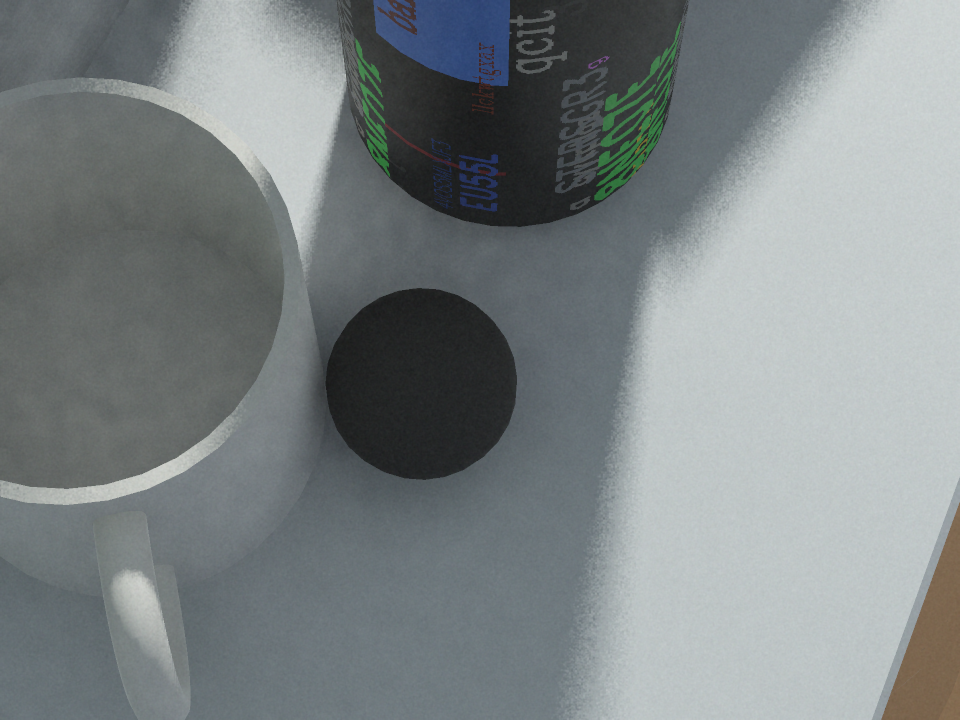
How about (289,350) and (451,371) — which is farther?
(451,371)

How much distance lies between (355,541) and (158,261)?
0.250ft

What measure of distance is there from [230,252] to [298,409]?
0.062 m

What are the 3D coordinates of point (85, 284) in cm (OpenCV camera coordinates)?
(-8.6, -1.6, 51.6)

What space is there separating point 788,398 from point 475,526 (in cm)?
7.4

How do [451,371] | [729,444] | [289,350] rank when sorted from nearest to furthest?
[289,350]
[451,371]
[729,444]

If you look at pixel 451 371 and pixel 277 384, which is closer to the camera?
pixel 277 384

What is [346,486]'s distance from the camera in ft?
1.659

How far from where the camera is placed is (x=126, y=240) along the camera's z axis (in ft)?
1.703

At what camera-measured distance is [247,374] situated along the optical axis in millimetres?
509

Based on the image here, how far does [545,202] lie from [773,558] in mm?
90

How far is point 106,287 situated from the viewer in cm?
51.6

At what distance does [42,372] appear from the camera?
0.509 m

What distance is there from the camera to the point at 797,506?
0.504m

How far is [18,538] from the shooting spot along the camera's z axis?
459 mm

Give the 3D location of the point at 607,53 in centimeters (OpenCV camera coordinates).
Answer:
(2.4, -5.8, 44.6)

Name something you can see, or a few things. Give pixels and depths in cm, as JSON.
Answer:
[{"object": "mug", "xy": [145, 359], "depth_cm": 51.0}]

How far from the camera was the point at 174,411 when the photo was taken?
50.7 centimetres
